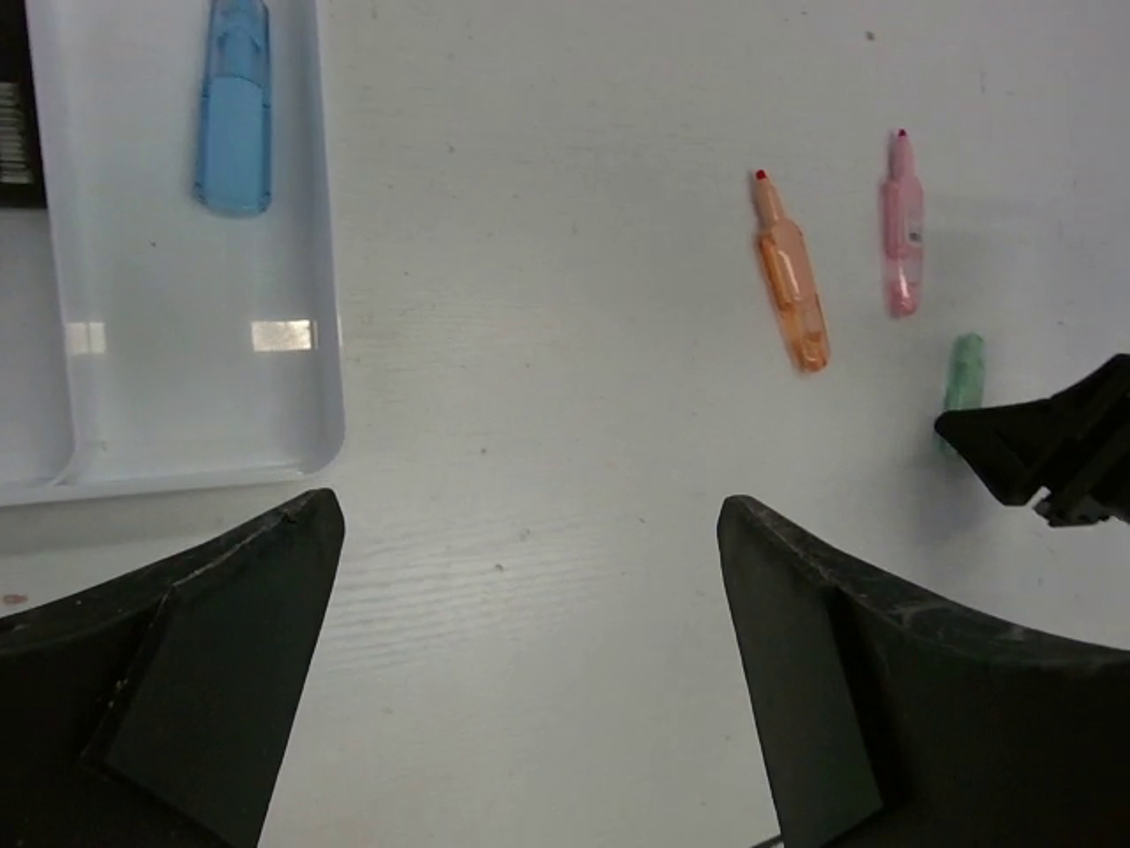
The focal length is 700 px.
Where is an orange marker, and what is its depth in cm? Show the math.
Pixel: (779, 239)
Edge pixels: (760, 172), (816, 369)
Size in the image = √((816 − 760)² + (369 − 172)²) = 205 px
Actual size ≈ 11.6 cm
Depth = focal length × actual size ÷ size in the image = 700 × 11.6 ÷ 205 = 39.6 cm
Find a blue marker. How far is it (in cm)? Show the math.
Pixel: (233, 158)
Edge pixels: (202, 108), (269, 108)
Size in the image = 269 − 202 = 67 px
Actual size ≈ 2.4 cm
Depth = focal length × actual size ÷ size in the image = 700 × 2.4 ÷ 67 = 25.1 cm
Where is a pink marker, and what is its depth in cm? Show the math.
Pixel: (904, 186)
Edge pixels: (903, 129), (903, 315)
Size in the image = 315 − 129 = 186 px
Actual size ≈ 11.7 cm
Depth = focal length × actual size ÷ size in the image = 700 × 11.7 ÷ 186 = 44.0 cm
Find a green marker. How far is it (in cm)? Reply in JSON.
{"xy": [966, 357], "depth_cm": 46.2}
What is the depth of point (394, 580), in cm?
30.6
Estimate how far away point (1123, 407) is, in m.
0.358
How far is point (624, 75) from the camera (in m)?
0.352
